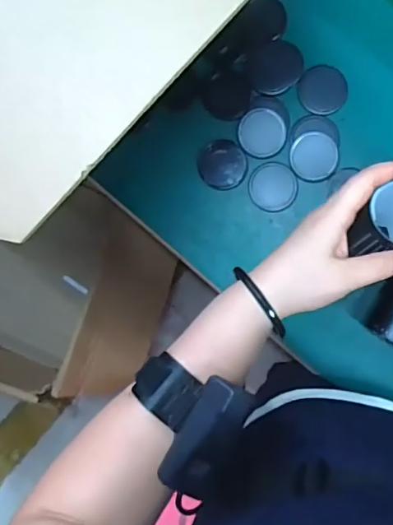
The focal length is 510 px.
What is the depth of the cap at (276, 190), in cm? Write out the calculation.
Endpoints: (272, 162), (272, 212)
Real size ≈ 5.3 cm
Size in the image = 212 − 162 = 50 px
Depth = focal length × real size / size in the image = 510 × 5.3 / 50 = 54.1 cm
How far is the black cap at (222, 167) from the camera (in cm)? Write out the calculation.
Endpoints: (222, 138), (222, 190)
Real size ≈ 5.4 cm
Size in the image = 190 − 138 = 52 px
Depth = focal length × real size / size in the image = 510 × 5.4 / 52 = 53.0 cm
